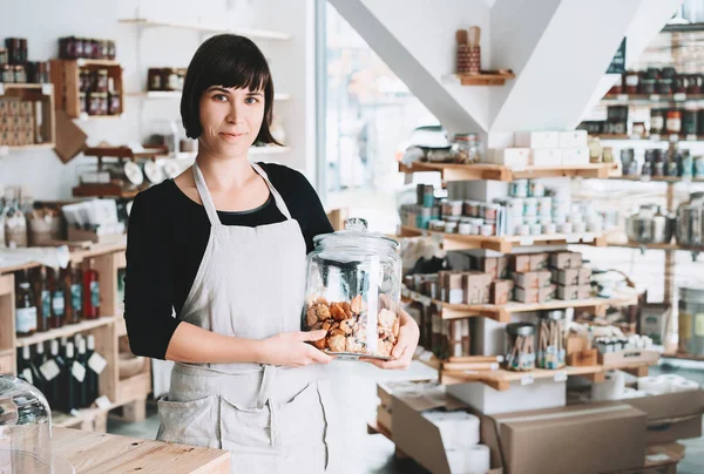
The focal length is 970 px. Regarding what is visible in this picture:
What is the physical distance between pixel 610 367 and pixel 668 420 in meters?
0.53

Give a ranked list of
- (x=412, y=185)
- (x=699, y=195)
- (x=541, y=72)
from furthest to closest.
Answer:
1. (x=412, y=185)
2. (x=699, y=195)
3. (x=541, y=72)

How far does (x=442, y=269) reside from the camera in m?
4.82

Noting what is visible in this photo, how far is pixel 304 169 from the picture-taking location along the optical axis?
771 centimetres

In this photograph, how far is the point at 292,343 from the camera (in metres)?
2.02

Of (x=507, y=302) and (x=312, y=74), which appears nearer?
(x=507, y=302)

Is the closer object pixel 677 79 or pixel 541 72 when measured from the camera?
pixel 541 72

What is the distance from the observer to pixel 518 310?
14.5ft

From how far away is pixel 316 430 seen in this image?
7.11ft

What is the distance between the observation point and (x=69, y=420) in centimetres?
495

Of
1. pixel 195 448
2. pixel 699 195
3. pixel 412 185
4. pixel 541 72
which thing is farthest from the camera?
pixel 412 185

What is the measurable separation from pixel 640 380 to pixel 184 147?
333cm

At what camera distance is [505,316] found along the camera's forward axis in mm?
4371

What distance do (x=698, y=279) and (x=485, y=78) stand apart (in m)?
3.27

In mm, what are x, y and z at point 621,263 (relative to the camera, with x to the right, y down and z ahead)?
(2012, 197, 7254)

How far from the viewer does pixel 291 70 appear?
764 cm

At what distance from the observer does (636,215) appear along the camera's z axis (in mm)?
6684

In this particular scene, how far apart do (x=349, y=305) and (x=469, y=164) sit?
7.90ft

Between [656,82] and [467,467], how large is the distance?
3433mm

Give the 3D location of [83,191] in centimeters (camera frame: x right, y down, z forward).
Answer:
(-155, -26, 563)

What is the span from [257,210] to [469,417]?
272 centimetres

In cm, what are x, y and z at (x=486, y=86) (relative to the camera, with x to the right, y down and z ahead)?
(63, -71, 456)

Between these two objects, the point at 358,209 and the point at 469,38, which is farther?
the point at 358,209
